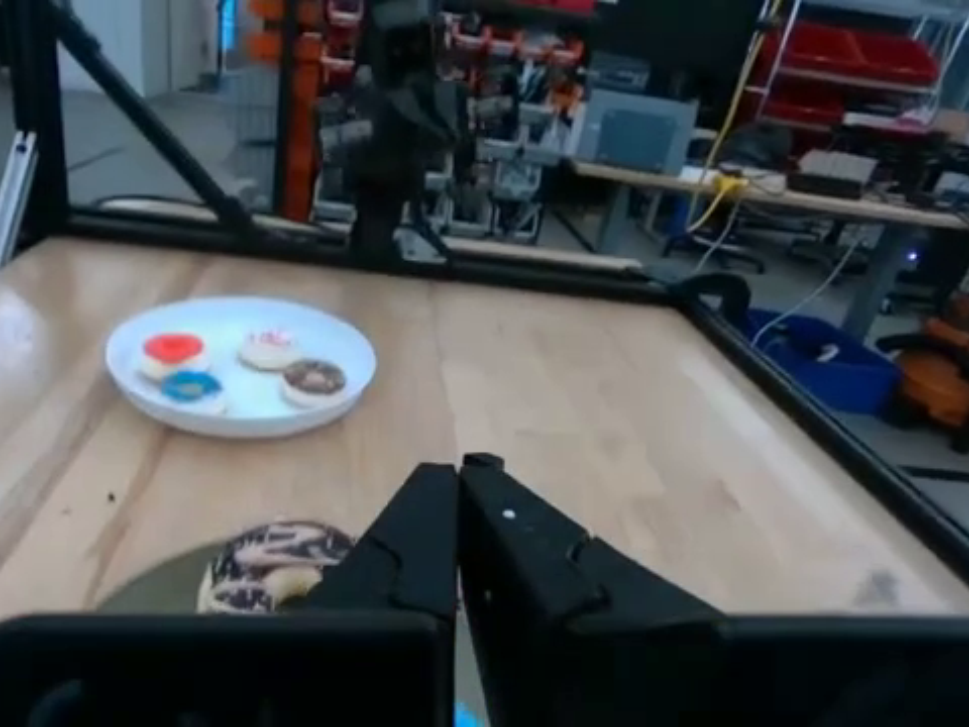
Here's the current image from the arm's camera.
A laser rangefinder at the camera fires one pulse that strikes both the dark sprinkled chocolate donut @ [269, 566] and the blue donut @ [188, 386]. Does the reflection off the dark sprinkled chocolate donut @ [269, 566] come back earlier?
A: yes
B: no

A

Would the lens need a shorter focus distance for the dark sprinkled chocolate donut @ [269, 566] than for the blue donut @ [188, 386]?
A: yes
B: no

A

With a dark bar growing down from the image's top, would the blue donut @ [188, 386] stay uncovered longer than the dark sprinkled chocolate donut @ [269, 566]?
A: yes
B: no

B

